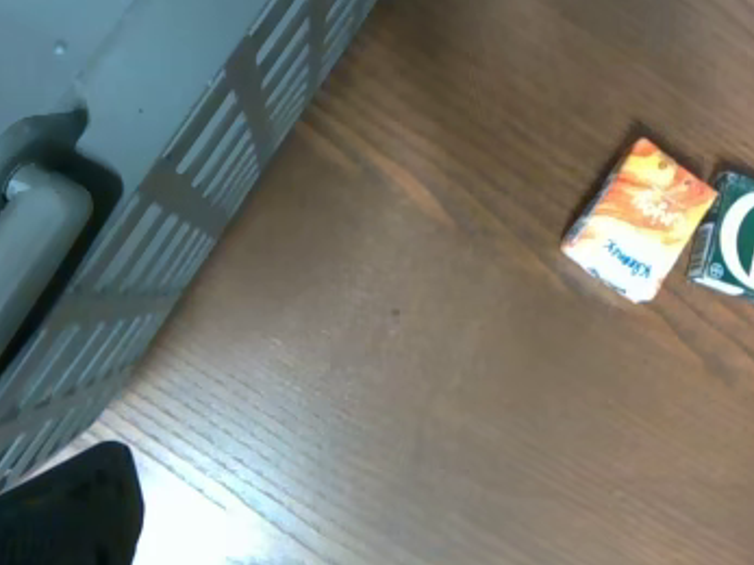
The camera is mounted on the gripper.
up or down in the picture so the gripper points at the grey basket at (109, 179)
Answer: Shift up, then it points at the grey basket at (109, 179).
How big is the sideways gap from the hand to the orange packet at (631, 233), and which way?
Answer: My estimate is 8.2 centimetres to the right.
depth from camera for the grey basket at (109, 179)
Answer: Approximately 16.9 centimetres.
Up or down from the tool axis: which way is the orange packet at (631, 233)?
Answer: To aim directly at the orange packet at (631, 233), the end effector must shift, in its own frame, down.
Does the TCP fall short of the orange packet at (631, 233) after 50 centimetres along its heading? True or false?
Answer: False.
